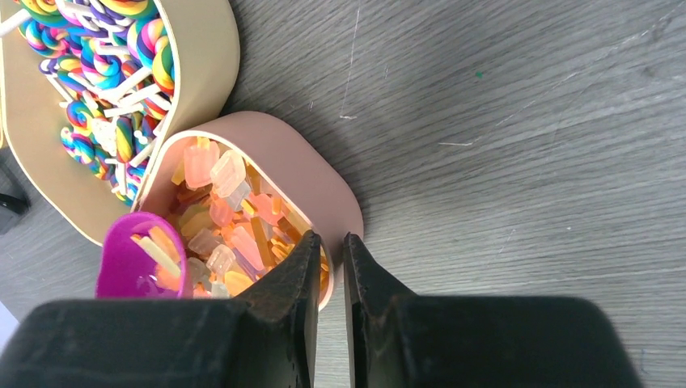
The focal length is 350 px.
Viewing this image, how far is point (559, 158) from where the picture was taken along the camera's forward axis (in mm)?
126

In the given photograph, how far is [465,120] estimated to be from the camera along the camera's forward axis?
0.440 feet

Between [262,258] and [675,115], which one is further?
[262,258]

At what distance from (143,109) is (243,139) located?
0.221 ft

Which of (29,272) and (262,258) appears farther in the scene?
(29,272)

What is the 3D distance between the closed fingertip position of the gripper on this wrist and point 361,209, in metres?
0.033

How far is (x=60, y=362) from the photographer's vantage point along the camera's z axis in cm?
3.1

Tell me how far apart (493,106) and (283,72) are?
0.091m

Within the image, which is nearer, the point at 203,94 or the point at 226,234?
the point at 203,94

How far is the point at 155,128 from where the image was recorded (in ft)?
0.562

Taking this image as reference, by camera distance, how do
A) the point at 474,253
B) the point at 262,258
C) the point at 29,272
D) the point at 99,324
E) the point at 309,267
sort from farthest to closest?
the point at 29,272
the point at 262,258
the point at 474,253
the point at 309,267
the point at 99,324

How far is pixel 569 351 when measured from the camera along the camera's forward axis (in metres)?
0.031

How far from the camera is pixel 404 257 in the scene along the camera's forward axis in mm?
178

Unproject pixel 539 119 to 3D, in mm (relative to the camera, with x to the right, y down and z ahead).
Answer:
(71, -28, 123)

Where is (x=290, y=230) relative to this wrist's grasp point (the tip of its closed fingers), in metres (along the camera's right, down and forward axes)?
(-0.020, -0.002, 0.019)

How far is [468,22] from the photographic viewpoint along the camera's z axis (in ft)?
0.389

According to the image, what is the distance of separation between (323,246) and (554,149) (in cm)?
9.3

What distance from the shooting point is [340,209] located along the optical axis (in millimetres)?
152

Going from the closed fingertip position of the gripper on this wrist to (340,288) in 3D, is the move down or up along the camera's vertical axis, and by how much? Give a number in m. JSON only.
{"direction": "down", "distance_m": 0.036}

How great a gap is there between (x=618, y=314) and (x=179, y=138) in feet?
0.645

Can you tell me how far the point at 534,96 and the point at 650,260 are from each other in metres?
0.076

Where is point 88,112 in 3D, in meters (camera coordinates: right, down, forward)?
(-0.150, -0.051, 0.207)

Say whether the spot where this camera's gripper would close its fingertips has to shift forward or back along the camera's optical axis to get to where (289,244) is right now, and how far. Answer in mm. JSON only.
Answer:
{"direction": "forward", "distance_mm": 24}

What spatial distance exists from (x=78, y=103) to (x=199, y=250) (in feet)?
0.391

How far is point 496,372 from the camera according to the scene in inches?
1.19

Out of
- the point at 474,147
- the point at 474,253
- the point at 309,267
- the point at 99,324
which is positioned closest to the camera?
the point at 99,324

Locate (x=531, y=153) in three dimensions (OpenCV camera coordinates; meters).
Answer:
(0.072, -0.017, 0.129)
